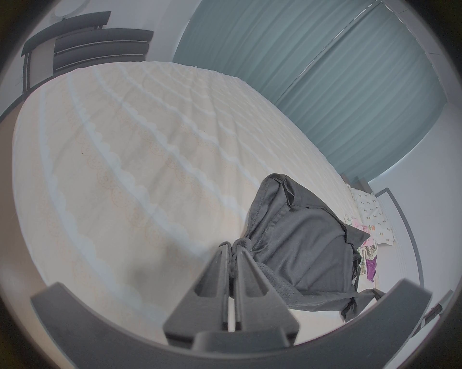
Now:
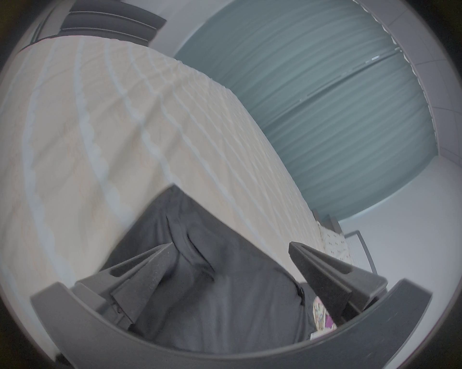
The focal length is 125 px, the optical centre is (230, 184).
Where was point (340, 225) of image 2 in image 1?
[370, 185]
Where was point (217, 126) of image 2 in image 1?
[247, 111]
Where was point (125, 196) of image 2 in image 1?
[228, 153]
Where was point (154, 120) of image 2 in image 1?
[217, 114]
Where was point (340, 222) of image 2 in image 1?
[369, 182]
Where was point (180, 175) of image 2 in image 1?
[245, 143]
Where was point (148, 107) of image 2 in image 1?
[209, 107]
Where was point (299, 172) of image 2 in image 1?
[320, 139]
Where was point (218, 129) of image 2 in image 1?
[249, 114]
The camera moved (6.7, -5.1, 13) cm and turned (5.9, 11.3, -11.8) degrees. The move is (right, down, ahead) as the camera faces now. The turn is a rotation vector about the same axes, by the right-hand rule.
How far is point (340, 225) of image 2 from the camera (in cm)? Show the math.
Same point in image 1: (370, 185)
Lens distortion: too large to triangulate
Depth ~ 130.7 cm
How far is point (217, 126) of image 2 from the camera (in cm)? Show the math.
Same point in image 1: (247, 111)
Lens distortion: too large to triangulate
Depth ~ 34.9 cm
